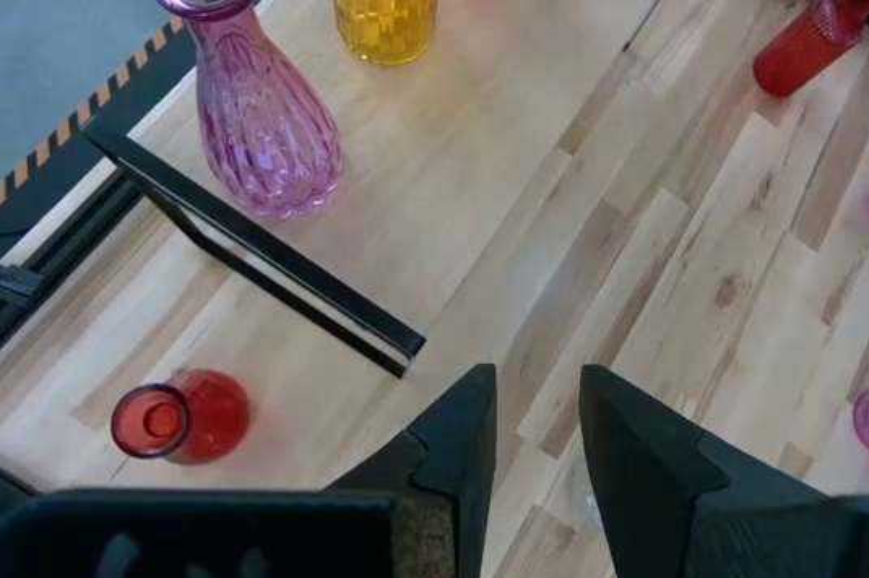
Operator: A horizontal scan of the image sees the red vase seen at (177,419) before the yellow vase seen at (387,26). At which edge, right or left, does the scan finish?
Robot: Right.
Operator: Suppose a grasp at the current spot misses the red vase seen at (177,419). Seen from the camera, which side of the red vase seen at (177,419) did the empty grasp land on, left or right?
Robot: Right.
